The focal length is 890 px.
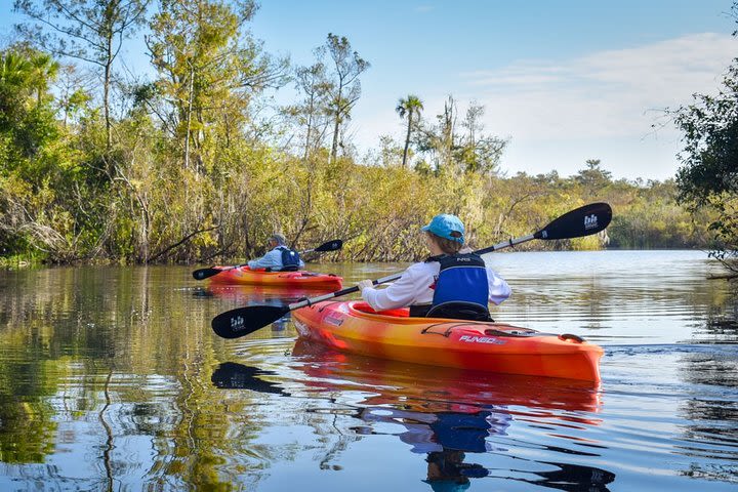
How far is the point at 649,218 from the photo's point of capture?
61344 millimetres

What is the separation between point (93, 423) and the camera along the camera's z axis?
4309 millimetres

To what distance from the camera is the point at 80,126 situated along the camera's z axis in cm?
2695

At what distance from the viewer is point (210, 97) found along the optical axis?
29031 millimetres

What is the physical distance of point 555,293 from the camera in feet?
47.9

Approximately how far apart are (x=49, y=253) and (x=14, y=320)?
1599cm

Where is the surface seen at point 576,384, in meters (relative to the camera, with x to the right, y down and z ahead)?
(1.25, 0.84, 5.35)

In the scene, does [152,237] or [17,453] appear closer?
[17,453]

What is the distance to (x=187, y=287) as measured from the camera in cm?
1584

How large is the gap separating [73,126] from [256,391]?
2447cm

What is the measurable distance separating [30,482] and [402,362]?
353 centimetres

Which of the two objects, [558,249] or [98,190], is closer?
[98,190]

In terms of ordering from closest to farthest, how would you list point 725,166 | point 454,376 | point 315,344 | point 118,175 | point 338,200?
1. point 454,376
2. point 315,344
3. point 725,166
4. point 118,175
5. point 338,200

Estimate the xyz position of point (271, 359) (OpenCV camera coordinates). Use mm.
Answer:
(-764, 884, 6914)

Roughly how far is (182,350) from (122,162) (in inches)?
780

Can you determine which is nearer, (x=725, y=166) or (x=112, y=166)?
(x=725, y=166)

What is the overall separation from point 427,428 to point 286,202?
2510 cm

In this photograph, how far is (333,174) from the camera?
3106 cm

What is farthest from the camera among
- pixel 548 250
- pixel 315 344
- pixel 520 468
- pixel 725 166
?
pixel 548 250

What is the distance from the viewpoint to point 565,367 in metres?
5.45

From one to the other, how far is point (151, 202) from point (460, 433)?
2322 centimetres

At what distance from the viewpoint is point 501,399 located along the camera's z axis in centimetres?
501

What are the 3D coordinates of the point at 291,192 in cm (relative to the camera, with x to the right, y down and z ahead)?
(-255, -177, 2914)
